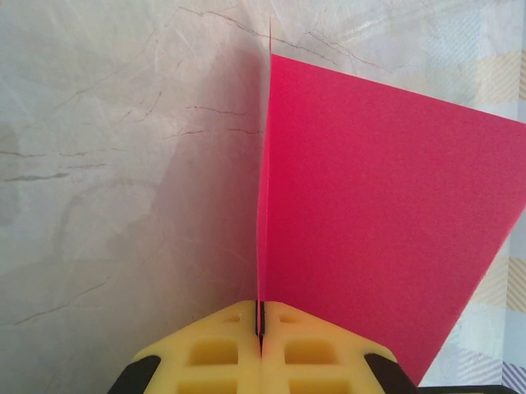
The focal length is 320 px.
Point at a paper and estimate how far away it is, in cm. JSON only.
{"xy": [386, 180], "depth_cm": 10.6}
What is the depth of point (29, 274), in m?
0.06
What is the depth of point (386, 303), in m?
0.11
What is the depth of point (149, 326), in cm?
8.0
